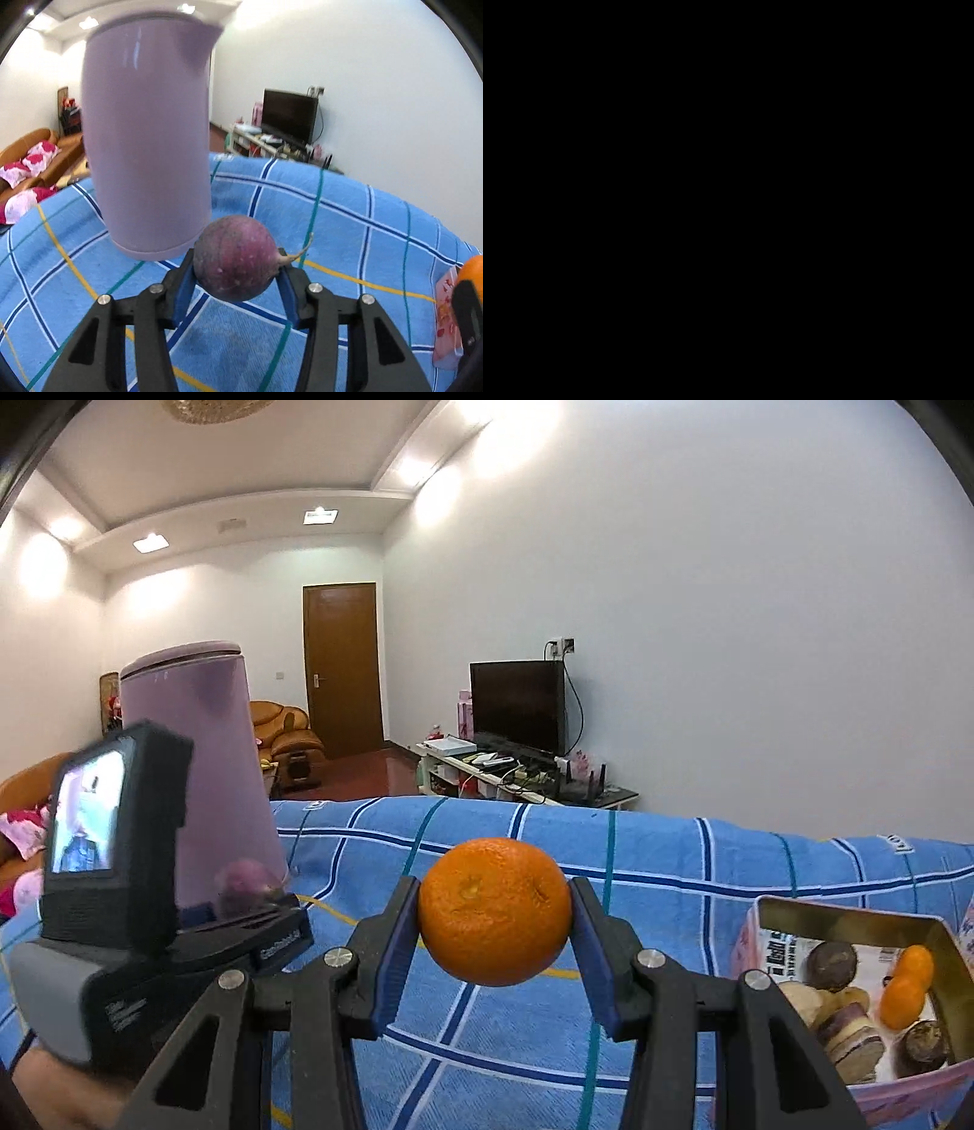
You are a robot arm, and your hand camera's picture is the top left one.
Input: Say the depth of the purple container at pixel (147, 145).
Output: About 11.8 cm.
Input: How far away does the surface at (179, 153) sit from the point where this was shot?
Output: Maybe 13.9 cm.
Input: how far away is the blue checked cloth at pixel (346, 229) from the camera in this shot
Output: Its depth is about 19.8 cm.
Input: the depth at the surface at (327, 61)?
Output: I'd say 110.9 cm.
